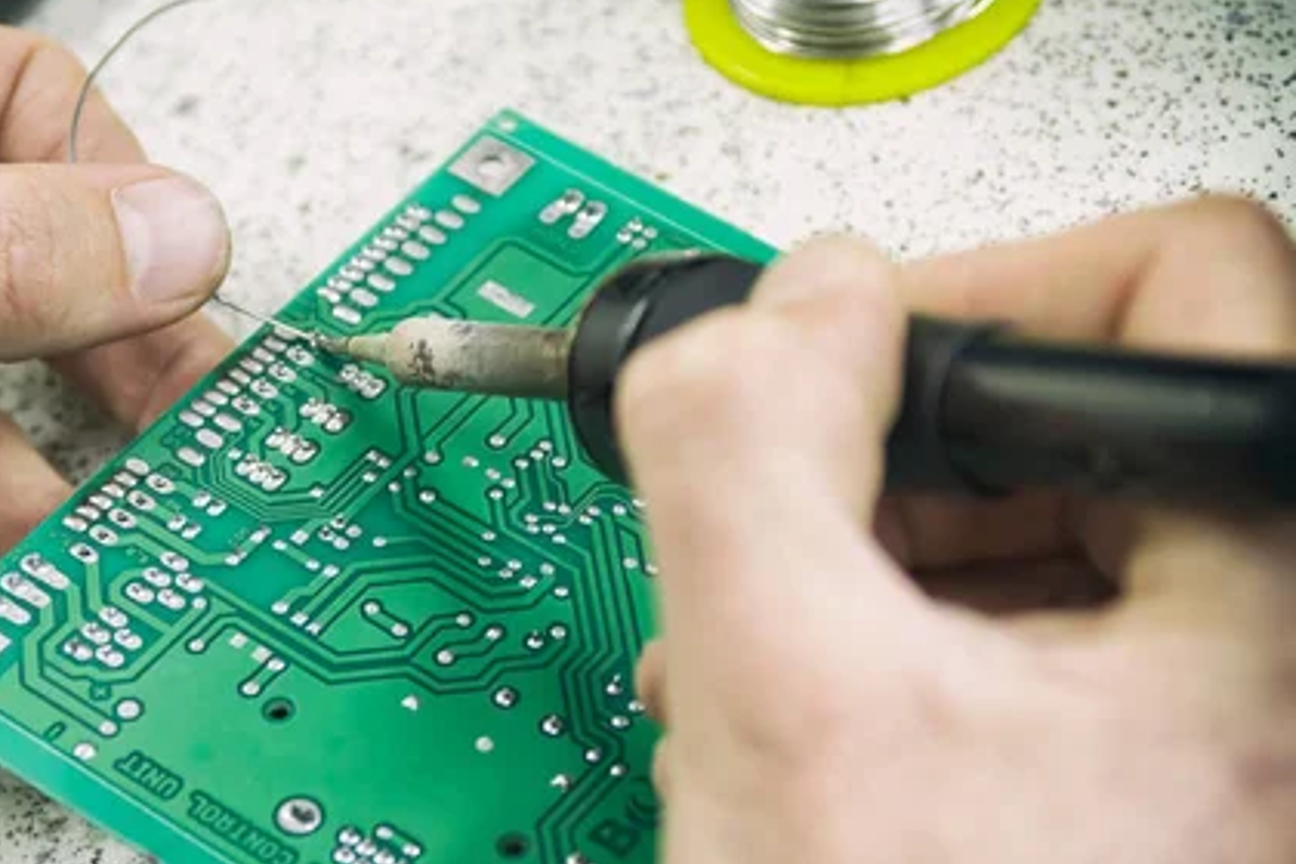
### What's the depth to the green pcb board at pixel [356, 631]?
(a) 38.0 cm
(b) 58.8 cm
(a)

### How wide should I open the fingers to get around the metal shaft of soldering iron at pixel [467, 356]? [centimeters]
0.8 cm

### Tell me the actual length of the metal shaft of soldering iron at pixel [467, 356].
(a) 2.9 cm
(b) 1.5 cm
(a)

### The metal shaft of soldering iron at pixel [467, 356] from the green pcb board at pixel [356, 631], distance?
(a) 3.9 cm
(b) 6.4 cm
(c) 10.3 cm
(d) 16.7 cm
(a)

